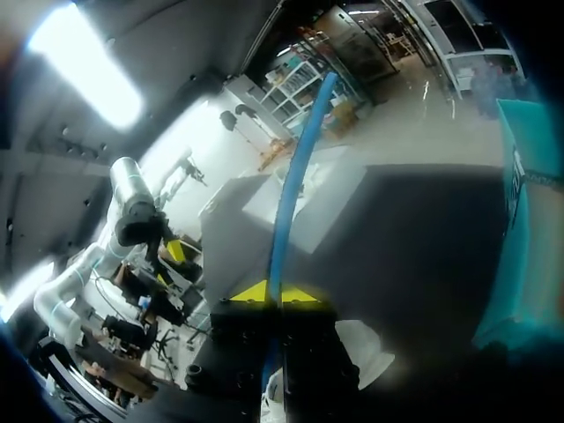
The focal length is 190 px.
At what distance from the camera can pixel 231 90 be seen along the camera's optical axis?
405.8 centimetres

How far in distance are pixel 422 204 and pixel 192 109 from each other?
4.969 metres

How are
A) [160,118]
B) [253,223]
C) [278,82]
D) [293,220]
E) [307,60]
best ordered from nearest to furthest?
[293,220] < [253,223] < [307,60] < [278,82] < [160,118]

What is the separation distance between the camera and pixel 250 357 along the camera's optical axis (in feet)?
0.169

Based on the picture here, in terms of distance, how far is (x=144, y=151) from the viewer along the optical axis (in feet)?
11.468

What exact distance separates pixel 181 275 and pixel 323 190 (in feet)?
7.608

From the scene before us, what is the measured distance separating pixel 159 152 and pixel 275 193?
14.157 feet

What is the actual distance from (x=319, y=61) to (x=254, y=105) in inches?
98.76

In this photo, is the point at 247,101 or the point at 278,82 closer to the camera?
the point at 278,82

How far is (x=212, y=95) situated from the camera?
3.912 metres

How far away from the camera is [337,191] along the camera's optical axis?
0.437 metres

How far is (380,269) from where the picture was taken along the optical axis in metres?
0.273

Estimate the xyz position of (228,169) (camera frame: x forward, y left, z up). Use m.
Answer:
(4.468, 1.190, 1.098)

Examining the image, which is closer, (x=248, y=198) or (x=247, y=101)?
(x=248, y=198)

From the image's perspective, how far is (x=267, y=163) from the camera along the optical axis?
15.755 feet

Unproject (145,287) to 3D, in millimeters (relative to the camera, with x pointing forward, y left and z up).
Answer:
(1854, 1706, -971)

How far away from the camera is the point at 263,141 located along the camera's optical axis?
15.282ft

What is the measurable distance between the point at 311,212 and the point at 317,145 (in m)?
3.355

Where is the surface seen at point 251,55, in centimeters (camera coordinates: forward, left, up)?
(328.1, 60.0, 386.3)

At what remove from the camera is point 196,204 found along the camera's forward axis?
426.7cm

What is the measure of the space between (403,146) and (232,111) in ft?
13.444

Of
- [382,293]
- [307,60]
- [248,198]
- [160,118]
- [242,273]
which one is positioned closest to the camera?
[382,293]

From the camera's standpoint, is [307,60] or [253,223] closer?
[253,223]
